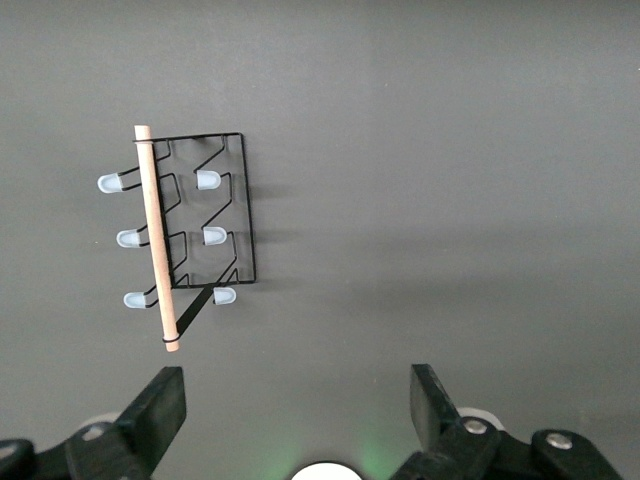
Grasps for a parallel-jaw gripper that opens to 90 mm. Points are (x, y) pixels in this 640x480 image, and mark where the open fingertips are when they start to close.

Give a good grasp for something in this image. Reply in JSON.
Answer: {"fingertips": [[143, 316], [148, 269]]}

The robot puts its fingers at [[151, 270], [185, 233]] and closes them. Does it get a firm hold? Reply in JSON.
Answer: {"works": true}

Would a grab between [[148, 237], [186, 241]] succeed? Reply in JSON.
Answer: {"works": true}

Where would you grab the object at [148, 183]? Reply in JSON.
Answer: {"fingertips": [[146, 273], [194, 253]]}

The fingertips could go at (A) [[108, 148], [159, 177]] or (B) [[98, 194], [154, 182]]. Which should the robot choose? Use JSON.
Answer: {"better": "B", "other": "slips"}

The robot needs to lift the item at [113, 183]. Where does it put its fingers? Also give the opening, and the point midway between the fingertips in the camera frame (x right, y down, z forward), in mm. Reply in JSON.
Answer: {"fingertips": [[117, 164], [130, 199]], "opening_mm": 41, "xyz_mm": [-228, -72, 442]}

